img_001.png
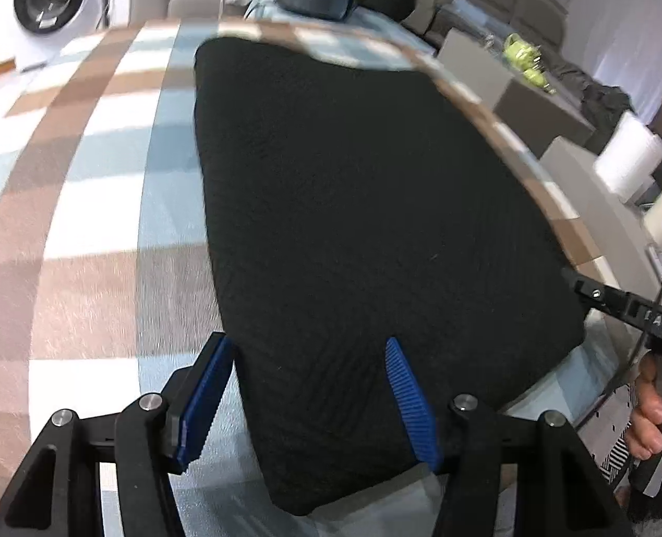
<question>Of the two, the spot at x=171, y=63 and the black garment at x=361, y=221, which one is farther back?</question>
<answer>The spot at x=171, y=63</answer>
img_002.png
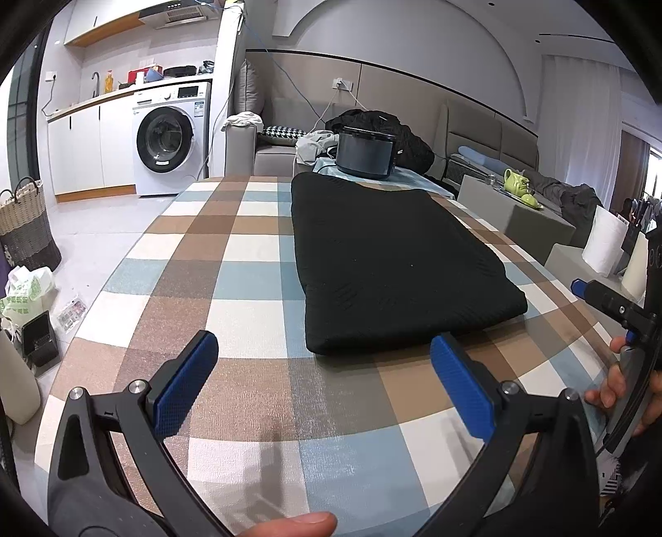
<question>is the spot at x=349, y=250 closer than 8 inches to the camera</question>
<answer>No</answer>
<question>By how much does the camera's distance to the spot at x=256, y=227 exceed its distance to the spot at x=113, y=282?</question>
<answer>6 inches</answer>
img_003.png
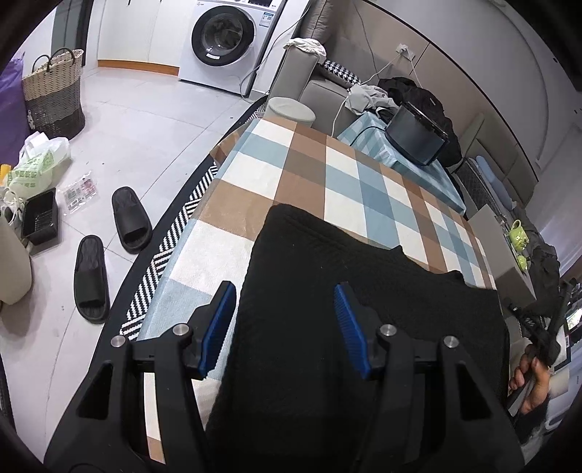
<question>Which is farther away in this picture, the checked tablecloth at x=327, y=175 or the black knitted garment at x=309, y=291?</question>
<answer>The checked tablecloth</answer>
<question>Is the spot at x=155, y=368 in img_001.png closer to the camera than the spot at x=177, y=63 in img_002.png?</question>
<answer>Yes</answer>
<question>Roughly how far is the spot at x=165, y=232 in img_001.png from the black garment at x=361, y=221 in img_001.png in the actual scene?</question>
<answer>5 inches</answer>
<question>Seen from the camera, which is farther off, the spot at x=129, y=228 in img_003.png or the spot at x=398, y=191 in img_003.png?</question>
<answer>The spot at x=129, y=228 in img_003.png</answer>
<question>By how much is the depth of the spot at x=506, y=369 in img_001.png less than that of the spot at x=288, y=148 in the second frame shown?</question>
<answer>69 inches</answer>
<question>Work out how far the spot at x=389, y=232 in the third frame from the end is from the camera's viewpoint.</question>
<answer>8 inches</answer>
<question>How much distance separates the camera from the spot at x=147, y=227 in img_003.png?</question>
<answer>28 inches</answer>
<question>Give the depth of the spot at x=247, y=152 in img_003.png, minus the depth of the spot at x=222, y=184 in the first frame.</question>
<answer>6 inches</answer>
